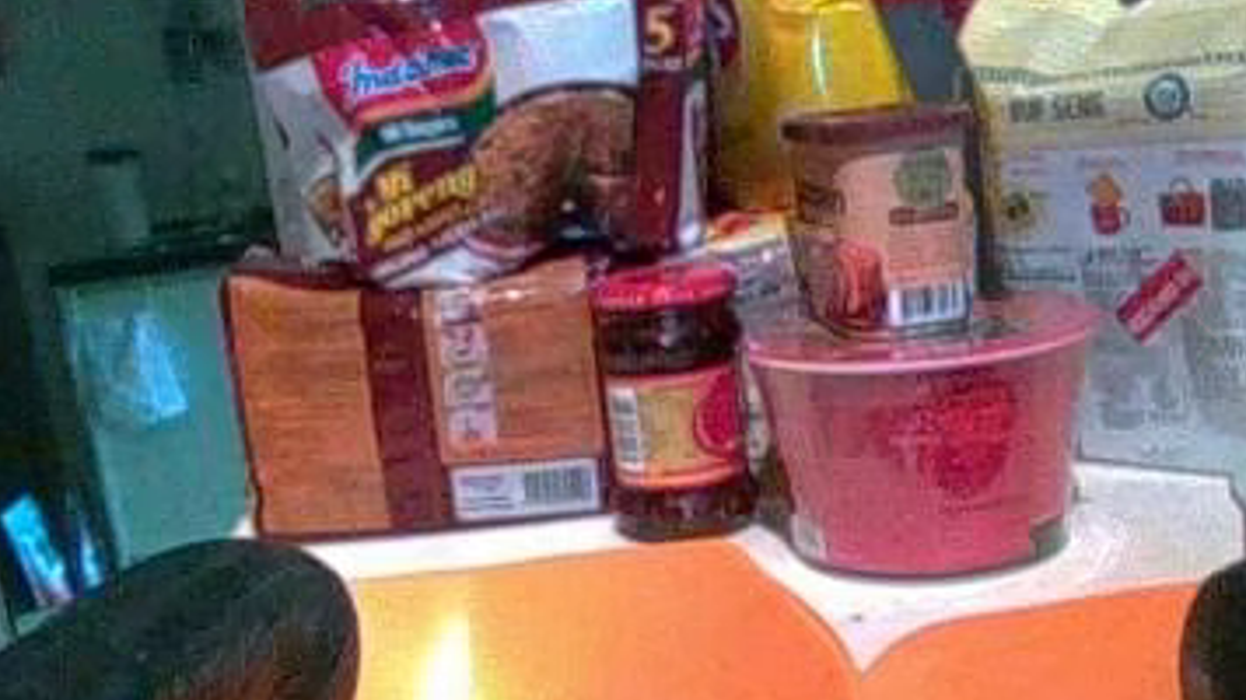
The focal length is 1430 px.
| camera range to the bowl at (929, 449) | 47.9 centimetres |
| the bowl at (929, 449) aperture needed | 10.1 centimetres |
